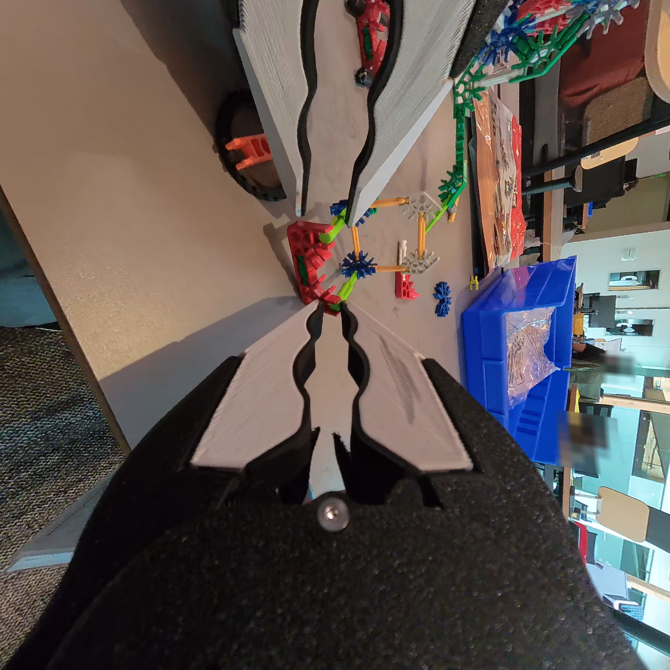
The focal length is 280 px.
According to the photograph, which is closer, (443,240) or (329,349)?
(329,349)

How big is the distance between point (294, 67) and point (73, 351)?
118mm

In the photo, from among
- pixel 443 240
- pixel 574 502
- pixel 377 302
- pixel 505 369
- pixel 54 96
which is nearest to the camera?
pixel 54 96

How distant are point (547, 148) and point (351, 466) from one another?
152.9cm

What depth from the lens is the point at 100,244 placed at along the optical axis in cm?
9.4

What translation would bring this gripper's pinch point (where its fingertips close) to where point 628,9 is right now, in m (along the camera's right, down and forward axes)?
(1.126, -1.233, 0.925)

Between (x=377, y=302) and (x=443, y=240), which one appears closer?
(x=377, y=302)

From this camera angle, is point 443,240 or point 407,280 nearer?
point 407,280

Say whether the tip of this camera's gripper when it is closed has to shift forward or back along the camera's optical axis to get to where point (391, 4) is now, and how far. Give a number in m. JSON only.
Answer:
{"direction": "back", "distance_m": 0.070}

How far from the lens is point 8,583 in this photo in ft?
1.845

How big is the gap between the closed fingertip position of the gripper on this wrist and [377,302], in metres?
0.074

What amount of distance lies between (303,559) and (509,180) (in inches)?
23.90

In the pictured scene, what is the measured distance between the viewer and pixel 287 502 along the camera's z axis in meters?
0.151

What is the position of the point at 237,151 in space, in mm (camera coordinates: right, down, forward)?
(-42, -79, 122)

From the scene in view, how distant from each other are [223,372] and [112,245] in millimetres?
59

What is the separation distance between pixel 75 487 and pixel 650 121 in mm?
1889

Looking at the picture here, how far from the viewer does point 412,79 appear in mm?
92

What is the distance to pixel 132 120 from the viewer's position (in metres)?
0.098

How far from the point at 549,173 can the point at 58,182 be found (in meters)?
1.841

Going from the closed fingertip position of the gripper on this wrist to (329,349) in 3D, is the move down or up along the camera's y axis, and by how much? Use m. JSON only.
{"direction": "down", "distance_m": 0.024}

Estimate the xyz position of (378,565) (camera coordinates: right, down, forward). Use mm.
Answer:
(7, 37, 45)

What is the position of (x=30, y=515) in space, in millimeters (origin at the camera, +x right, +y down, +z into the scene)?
(-634, 376, 584)

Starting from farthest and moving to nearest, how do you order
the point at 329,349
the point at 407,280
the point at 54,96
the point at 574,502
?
the point at 574,502
the point at 407,280
the point at 329,349
the point at 54,96

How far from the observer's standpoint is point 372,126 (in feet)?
0.344

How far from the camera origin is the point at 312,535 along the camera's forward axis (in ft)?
0.159

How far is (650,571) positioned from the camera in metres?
4.319

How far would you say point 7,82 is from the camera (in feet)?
0.252
